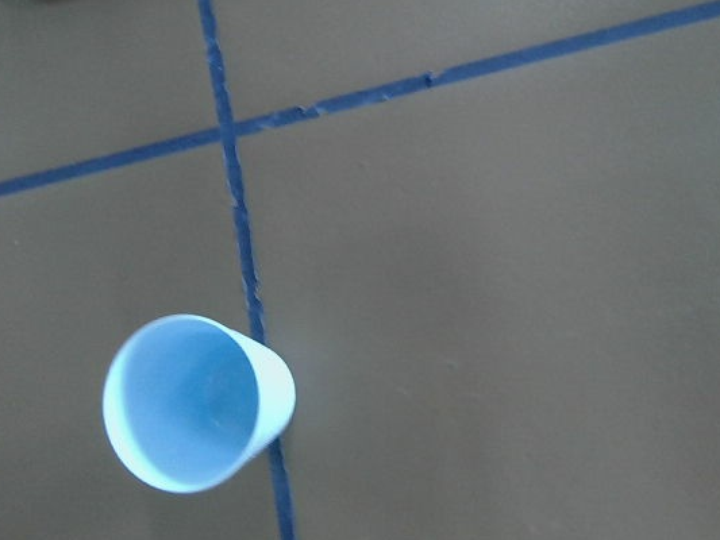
- depth of the spot at (716, 20)
1. 26.2 in
2. 50.5 in
3. 13.6 in
- 3
- Of the two, the spot at (661, 189) and the spot at (20, 177), which is closest to the camera?
1. the spot at (661, 189)
2. the spot at (20, 177)
- 1
- Is the separation between the spot at (355, 14) and the camera under 37 in?
1. Yes
2. No
- 1
- Please tell me the depth of the spot at (97, 49) as seen from the camera.
1. 16.4 in
2. 10.9 in
- 1
- In the actual world, the spot at (661, 189) is how far from the spot at (222, 405)?
1. 4.3 in
2. 6.8 in
3. 10.8 in
- 3
